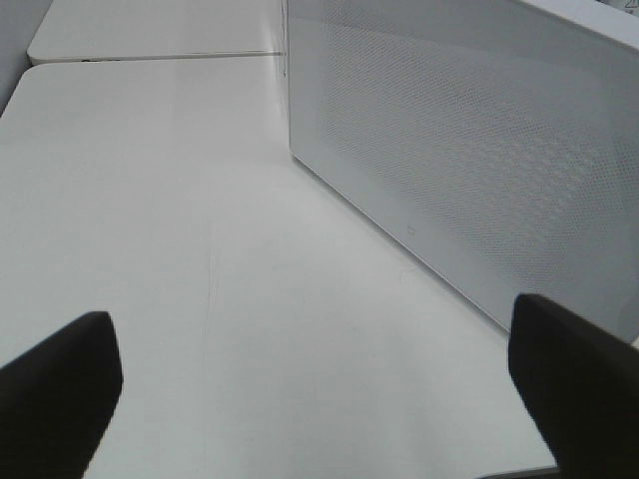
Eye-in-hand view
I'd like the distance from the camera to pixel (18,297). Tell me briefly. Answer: From the lens, pixel (18,297) is about 43.1 centimeters away.
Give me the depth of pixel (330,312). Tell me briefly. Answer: The z-distance from the camera to pixel (330,312) is 42.3 centimeters.
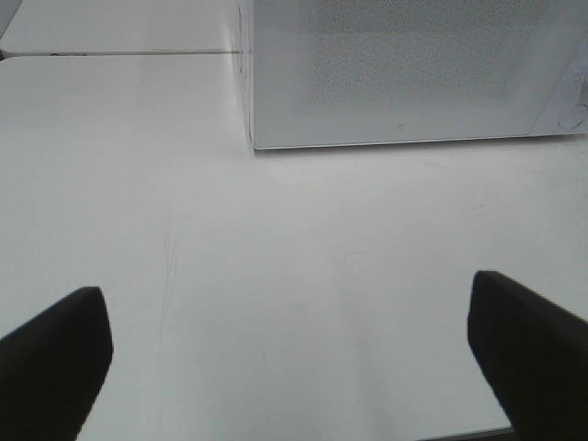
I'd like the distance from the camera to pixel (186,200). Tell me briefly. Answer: From the lens, pixel (186,200) is about 49.3 centimeters away.
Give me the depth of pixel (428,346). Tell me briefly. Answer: The z-distance from the camera to pixel (428,346) is 39.2 centimeters.
